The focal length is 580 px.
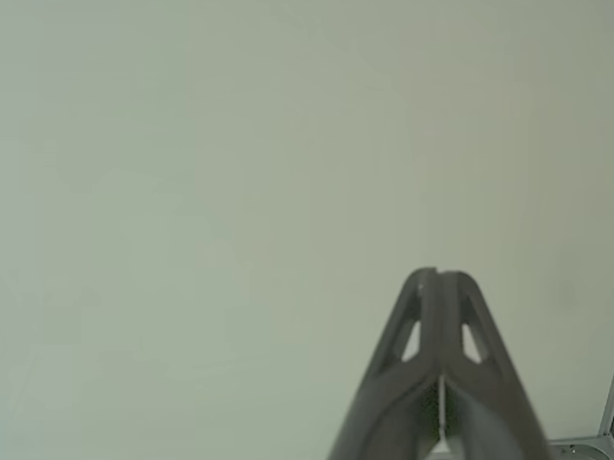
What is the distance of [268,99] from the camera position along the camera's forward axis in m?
0.69

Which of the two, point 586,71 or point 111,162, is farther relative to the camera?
point 111,162

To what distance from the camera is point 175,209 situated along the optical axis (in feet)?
2.54

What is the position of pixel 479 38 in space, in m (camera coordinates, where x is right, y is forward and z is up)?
(0.195, 0.634, 0.218)

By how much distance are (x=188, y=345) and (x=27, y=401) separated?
273mm

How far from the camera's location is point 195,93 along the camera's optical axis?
0.70 m

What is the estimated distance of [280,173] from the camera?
740 millimetres

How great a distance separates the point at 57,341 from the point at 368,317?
0.44 m

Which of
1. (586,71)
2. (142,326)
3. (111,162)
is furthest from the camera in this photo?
(142,326)

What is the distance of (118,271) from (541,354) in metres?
0.62

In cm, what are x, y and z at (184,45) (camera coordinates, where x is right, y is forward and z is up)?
(-13.1, 67.5, 20.3)

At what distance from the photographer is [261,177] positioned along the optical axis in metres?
0.74

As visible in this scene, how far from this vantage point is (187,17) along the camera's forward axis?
2.164ft

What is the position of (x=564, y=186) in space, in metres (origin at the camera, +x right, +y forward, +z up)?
(0.336, 0.711, 0.057)

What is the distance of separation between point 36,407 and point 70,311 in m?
0.20

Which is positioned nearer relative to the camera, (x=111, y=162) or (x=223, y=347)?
(x=111, y=162)

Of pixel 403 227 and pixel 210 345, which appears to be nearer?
pixel 403 227

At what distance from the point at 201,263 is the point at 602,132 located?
54.9cm

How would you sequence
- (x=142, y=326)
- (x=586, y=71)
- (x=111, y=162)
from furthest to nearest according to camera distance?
(x=142, y=326)
(x=111, y=162)
(x=586, y=71)

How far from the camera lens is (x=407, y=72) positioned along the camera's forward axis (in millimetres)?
662

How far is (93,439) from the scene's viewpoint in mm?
988

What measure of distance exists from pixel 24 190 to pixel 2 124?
0.274ft

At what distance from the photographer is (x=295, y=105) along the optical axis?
2.283 feet
